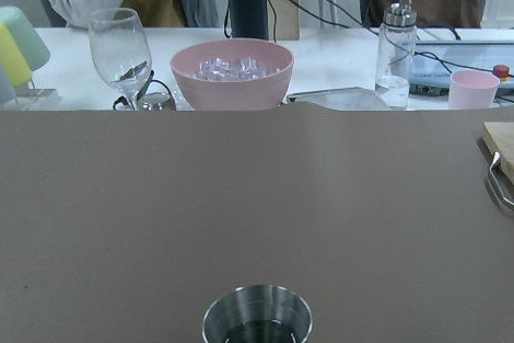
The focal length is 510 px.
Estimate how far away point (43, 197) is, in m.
0.490
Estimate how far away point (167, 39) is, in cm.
116.7
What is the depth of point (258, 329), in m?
0.241
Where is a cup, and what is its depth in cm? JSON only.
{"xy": [472, 87], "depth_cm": 82.4}
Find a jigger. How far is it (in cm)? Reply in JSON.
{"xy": [256, 330], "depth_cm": 24.1}
